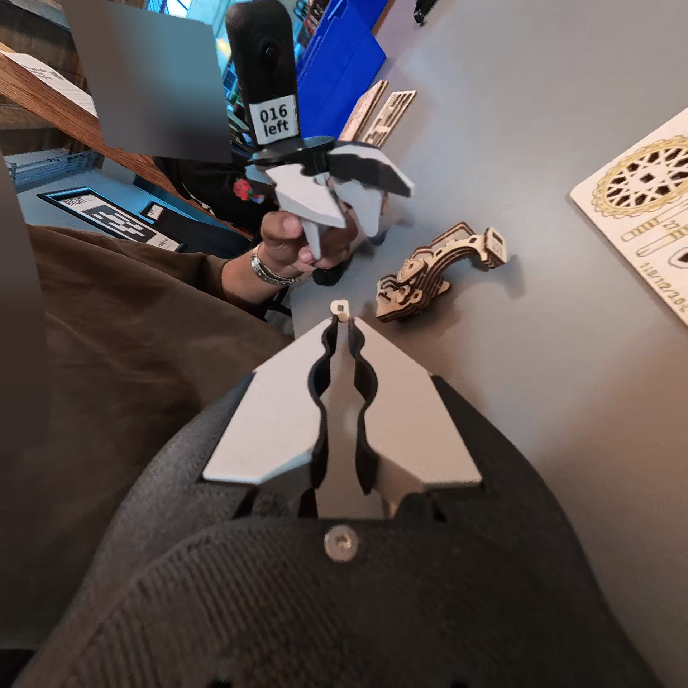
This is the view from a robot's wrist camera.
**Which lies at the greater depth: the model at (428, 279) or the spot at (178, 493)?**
model at (428, 279)

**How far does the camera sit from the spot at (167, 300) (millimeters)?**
339

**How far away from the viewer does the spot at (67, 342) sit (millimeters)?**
255

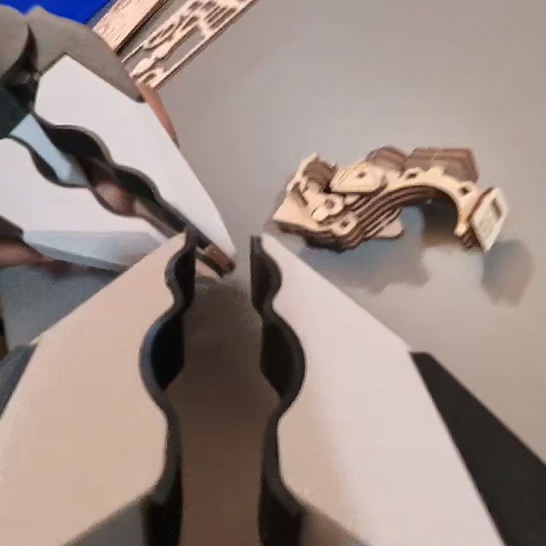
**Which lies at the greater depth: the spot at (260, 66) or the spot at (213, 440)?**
spot at (260, 66)

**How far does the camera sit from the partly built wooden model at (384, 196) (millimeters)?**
215

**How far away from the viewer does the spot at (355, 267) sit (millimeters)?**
226

